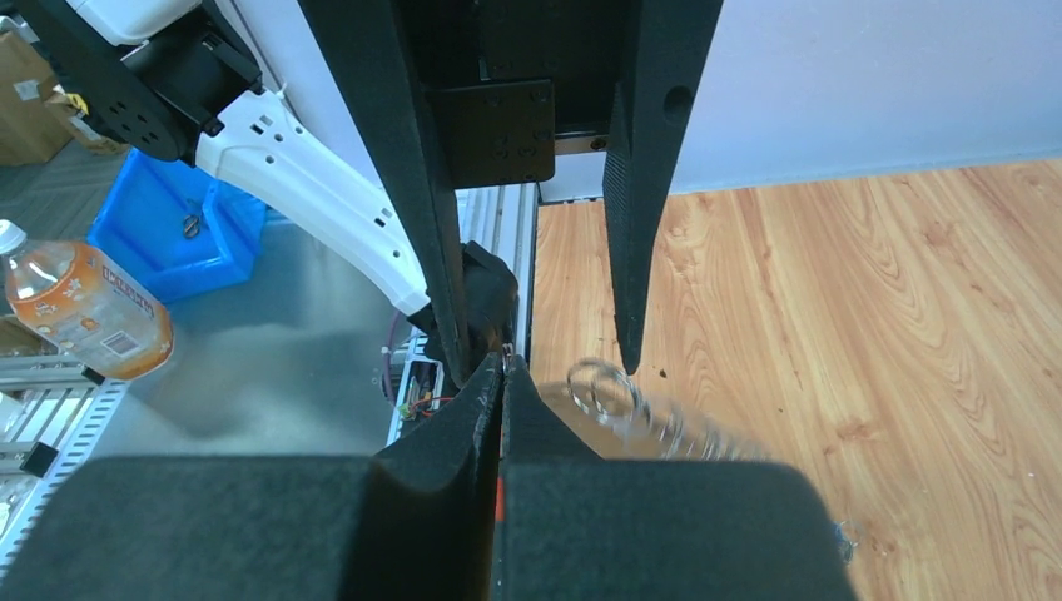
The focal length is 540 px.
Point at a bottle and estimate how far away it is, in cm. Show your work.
Position in the image: (79, 301)
Edge pixels: (48, 340), (106, 257)
Size in pixels = sqrt((106 - 48)^2 + (340 - 257)^2) = 101 px
Physical size: about 9.8 cm
Depth = focal length * physical size / size in pixels = 540 * 9.8 / 101 = 52.4 cm
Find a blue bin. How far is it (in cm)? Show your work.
Position in the image: (134, 222)
Edge pixels: (107, 198), (252, 271)
Size in pixels = sqrt((252 - 107)^2 + (271 - 198)^2) = 162 px
Physical size: about 19.5 cm
Depth = focal length * physical size / size in pixels = 540 * 19.5 / 162 = 65.0 cm
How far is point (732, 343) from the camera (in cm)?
52.3
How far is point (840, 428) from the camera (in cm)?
45.4
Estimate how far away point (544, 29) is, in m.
0.140
